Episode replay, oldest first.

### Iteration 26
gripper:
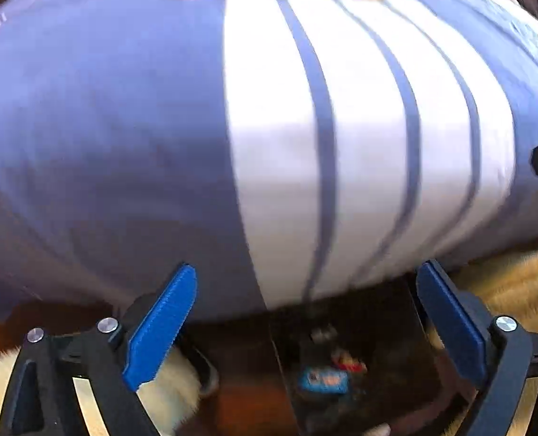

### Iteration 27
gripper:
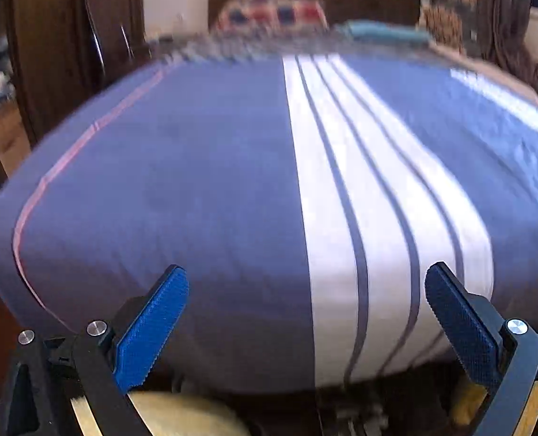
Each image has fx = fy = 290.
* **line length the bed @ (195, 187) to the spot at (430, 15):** 2016 mm
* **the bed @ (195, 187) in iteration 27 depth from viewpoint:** 339 mm
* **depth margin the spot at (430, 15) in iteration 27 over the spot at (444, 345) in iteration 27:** 1072 mm
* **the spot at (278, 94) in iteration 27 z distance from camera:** 584 mm
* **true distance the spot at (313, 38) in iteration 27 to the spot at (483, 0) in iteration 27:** 1069 mm
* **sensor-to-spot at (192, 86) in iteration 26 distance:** 139 mm
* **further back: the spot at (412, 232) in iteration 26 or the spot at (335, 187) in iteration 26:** the spot at (412, 232) in iteration 26
